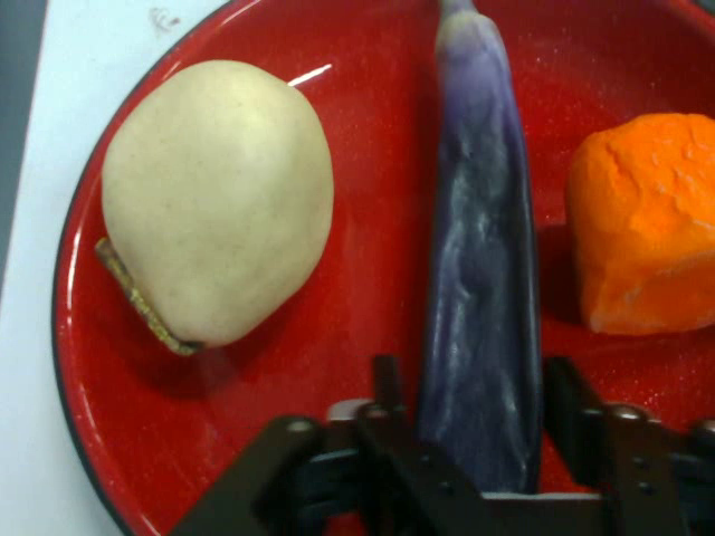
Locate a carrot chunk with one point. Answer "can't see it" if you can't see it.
(648, 223)

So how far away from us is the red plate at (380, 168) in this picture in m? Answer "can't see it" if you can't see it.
~0.26 meters.

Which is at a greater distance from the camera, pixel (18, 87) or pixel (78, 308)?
Pixel (18, 87).

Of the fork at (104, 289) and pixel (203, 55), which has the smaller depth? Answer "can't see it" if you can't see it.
can't see it

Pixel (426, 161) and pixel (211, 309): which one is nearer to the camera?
Pixel (211, 309).

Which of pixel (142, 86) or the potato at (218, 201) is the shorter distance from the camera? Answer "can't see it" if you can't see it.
The potato at (218, 201).

